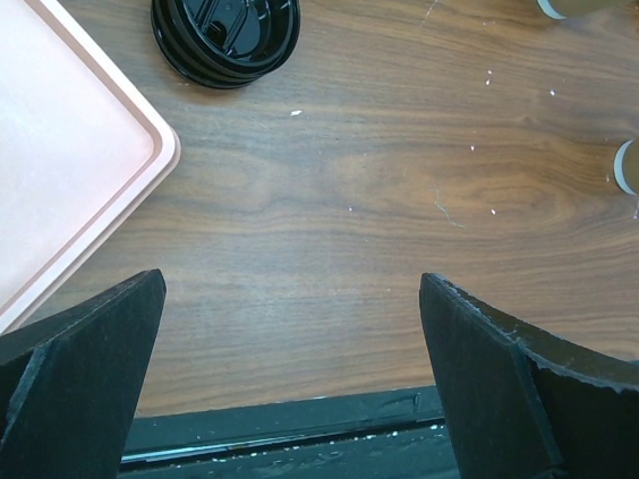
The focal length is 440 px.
L/R offset to the black lid at pixel (224, 6) from the tips?
a. left by 46 mm
b. right by 46 mm
-> a
Is the target, the pink tray at pixel (56, 145), left or right of where the fingers are?
a. left
b. right
-> a
How far does the hand need to go straight ahead to be even with the pink tray at pixel (56, 145)?
a. 130 mm
b. 194 mm
-> a
Robot, how far forward along the approach axis is the black lid at pixel (224, 6) from your fingertips?
a. 195 mm
b. 41 mm
c. 89 mm
-> a
